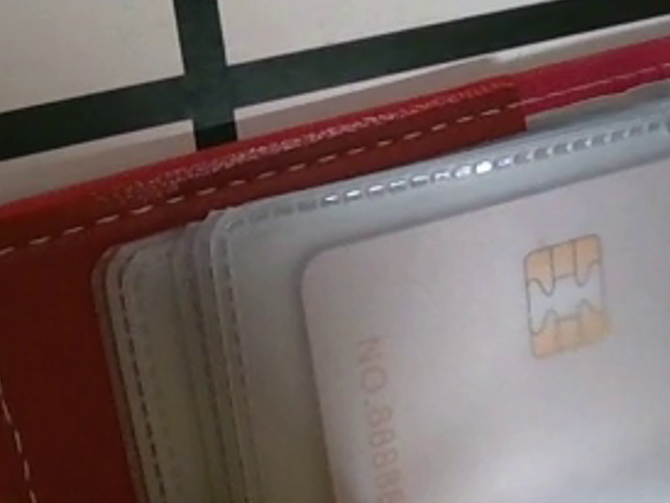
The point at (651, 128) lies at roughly 9.9 centimetres from the camera.
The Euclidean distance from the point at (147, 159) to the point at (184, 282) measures 1.1 centimetres.
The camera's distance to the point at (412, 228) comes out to 8.9 centimetres.
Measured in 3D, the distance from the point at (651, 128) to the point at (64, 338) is 6.1 centimetres.
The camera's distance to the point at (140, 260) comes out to 8.2 centimetres.
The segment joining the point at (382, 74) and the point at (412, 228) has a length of 1.5 centimetres.
